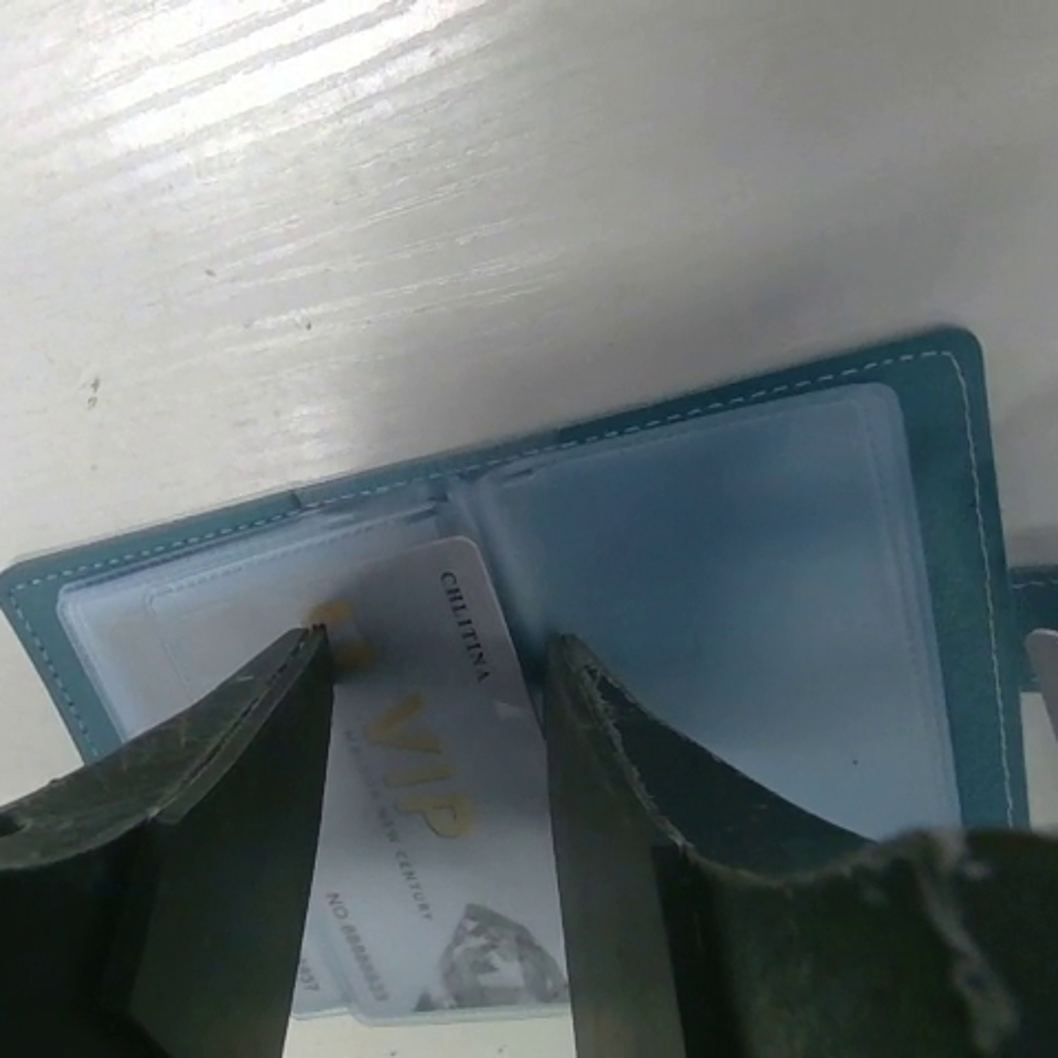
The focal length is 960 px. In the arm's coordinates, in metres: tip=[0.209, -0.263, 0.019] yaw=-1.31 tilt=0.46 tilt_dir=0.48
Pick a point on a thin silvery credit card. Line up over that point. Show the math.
Thin silvery credit card: pixel (433, 924)
Spot straight below the gripper: (439, 646)
Error right in the picture: about -0.001 m
Error up in the picture: about -0.055 m
Picture right, in the arm's axes = (cos(yaw), sin(yaw)) = (cos(-1.31), sin(-1.31)) = (0.258, -0.966)
Picture up, in the arm's axes = (-sin(yaw), cos(yaw)) = (0.966, 0.258)
Move = error right * picture right + error up * picture up = -0.001 * (0.258, -0.966) + (-0.055) * (0.966, 0.258) = (-0.053, -0.013) m
Goal = tip + move = (0.209, -0.263) + (-0.053, -0.013) = (0.156, -0.276) m
Length of the move = sqrt((-0.053)^2 + (-0.013)^2) = 0.055 m
Already lined up (within 0.02 m)? 0.055 >= 0.02, so no
